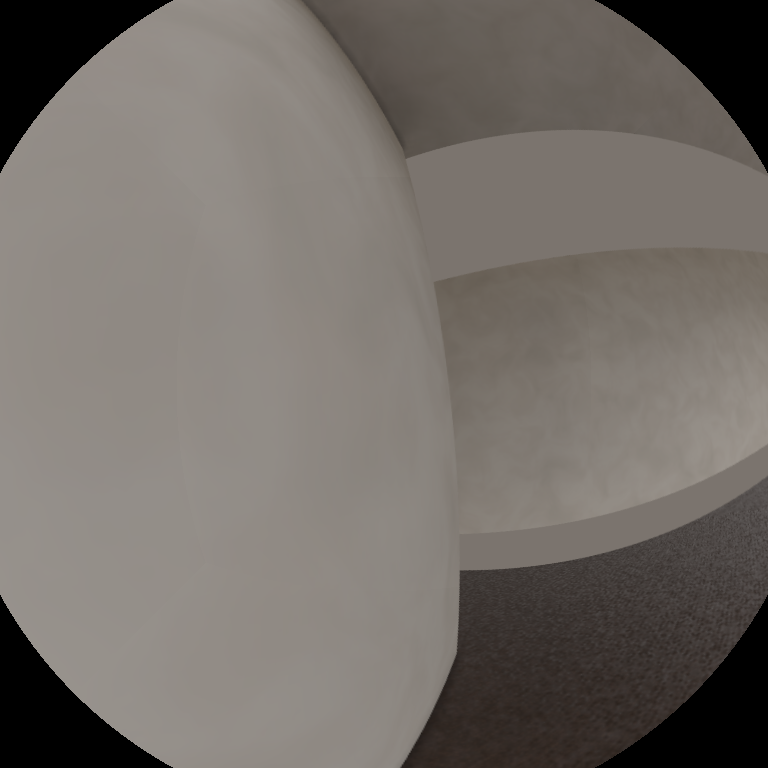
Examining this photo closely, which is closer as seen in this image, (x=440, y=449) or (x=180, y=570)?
(x=180, y=570)

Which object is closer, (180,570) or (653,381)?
(180,570)

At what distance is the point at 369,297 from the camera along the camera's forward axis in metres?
0.386

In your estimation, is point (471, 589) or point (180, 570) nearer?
point (180, 570)

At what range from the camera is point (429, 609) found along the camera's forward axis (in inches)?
16.06

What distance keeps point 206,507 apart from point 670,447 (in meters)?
3.443

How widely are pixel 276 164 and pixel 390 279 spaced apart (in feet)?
1.065

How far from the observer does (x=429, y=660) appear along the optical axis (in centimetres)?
36.2

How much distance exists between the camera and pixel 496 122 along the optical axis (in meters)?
1.153

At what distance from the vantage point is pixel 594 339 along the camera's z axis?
2190 millimetres

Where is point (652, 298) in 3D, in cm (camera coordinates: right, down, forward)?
(324.9, -103.5, 188.0)

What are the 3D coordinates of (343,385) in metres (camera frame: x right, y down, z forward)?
(-0.043, 0.002, 0.281)

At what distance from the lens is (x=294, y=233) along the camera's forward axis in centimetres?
23.2

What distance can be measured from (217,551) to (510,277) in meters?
3.425

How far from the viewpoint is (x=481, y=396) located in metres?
2.620

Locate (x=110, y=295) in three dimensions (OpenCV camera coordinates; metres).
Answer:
(-0.140, -0.045, 0.077)

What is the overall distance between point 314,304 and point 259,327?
0.084 metres

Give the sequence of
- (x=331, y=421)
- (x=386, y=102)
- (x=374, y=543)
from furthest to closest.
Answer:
(x=386, y=102), (x=374, y=543), (x=331, y=421)

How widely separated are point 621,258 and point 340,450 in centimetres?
400.2

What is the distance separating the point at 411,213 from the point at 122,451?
117.6 cm

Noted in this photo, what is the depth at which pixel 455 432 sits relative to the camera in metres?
2.643

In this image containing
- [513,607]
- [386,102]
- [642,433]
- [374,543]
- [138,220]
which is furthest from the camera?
[642,433]

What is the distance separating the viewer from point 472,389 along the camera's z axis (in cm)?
268.0
